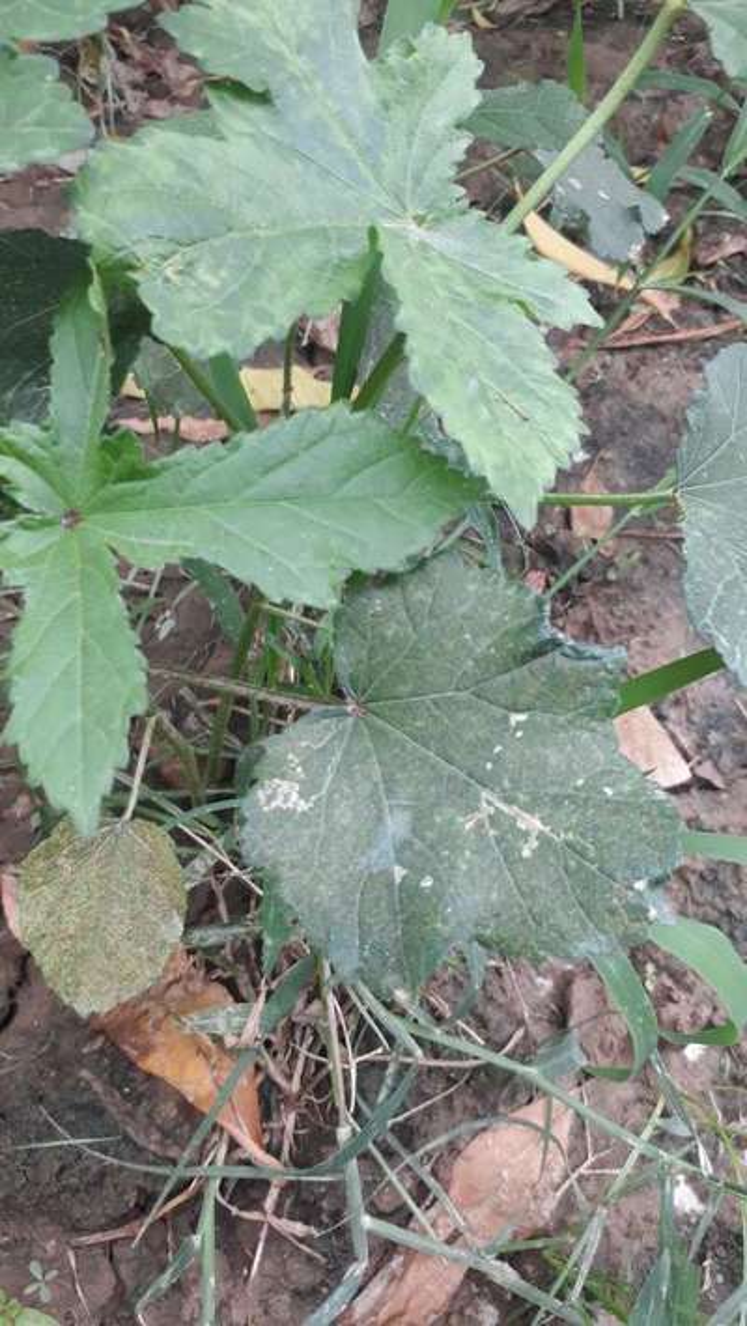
How wide is the large lobed leaf seen at column 460, row 789, so I know how far to open the claw? No need to be exact. Answer in a sentence.
Answer: In reality, the large lobed leaf seen at column 460, row 789 is 131 mm wide.
What gripper opening do I need for the fallen leaf fragment seen at column 187, row 1050? No need to be exact. Answer in a sentence.
Answer: In reality, the fallen leaf fragment seen at column 187, row 1050 is 41 mm wide.
From this vantage point, how far off is the grass blade seen at column 667, row 680? No need to be exact. Answer in a sentence.
Answer: The estimated depth of the grass blade seen at column 667, row 680 from the camera is 680 mm.
How wide should I open the fingers to get around the grass blade seen at column 667, row 680? No need to be exact. Answer in a sentence.
Answer: The breadth of the grass blade seen at column 667, row 680 is about 10 mm.
